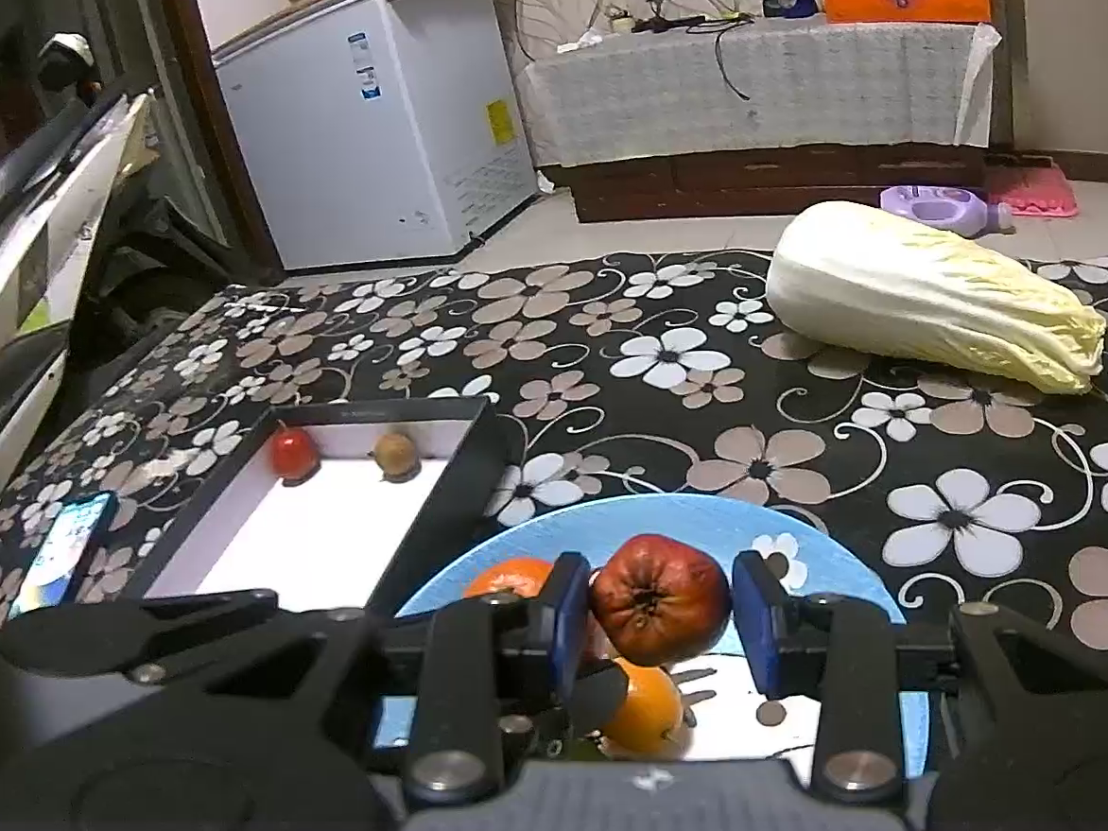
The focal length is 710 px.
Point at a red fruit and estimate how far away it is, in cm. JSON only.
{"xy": [657, 598], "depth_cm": 13.2}
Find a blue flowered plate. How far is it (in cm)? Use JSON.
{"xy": [736, 722], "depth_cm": 23.1}
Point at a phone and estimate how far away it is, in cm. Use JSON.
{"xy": [64, 556], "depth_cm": 37.3}
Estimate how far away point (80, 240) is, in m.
0.934
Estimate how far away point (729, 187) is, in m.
1.814
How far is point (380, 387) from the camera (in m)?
0.500
